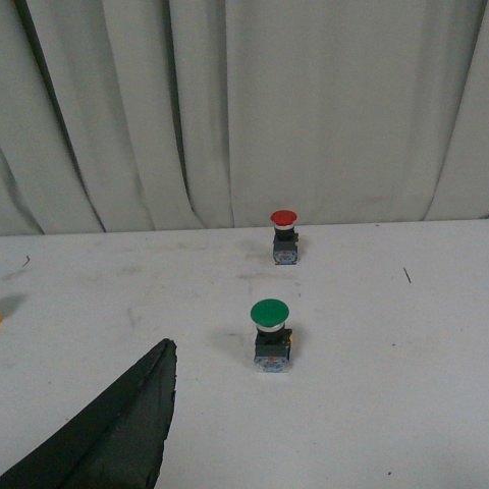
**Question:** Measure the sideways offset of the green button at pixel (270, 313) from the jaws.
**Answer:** Left by 31 millimetres

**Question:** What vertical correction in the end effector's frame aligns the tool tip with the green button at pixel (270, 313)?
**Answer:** Down by 185 millimetres

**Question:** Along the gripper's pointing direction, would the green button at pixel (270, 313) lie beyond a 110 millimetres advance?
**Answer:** Yes

